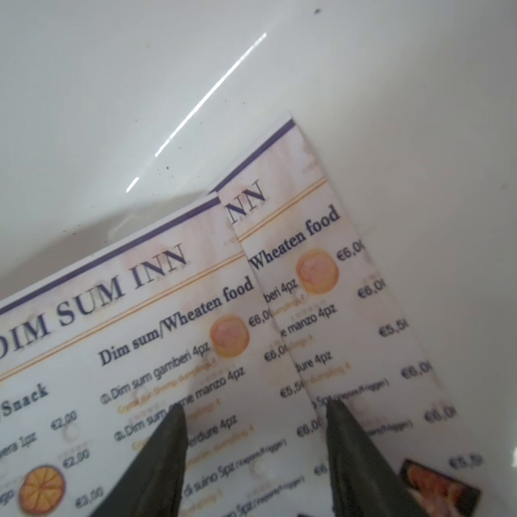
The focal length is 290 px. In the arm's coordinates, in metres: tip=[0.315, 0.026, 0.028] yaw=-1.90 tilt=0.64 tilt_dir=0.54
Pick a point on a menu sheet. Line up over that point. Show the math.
Menu sheet: at (351, 347)
Spot straight below the gripper: (261, 419)
Offset right in the image ≈ 0.026 m
Offset up in the image ≈ 0.024 m
Image right, in the arm's axes = (cos(yaw), sin(yaw)) = (cos(-1.90), sin(-1.90)) = (-0.323, -0.946)
Image up, in the arm's axes = (-sin(yaw), cos(yaw)) = (0.946, -0.323)
Move = offset right × image right + offset up × image up = 0.026 × (-0.323, -0.946) + 0.024 × (0.946, -0.323) = (0.014, -0.032) m
New position = tip + move = (0.315, 0.026) + (0.014, -0.032) = (0.329, -0.006) m
Distance to move = √(0.014² + (-0.032)²) = 0.035 m
Lined up to begin with (within 0.02 m)? 0.035 ≥ 0.02, so no
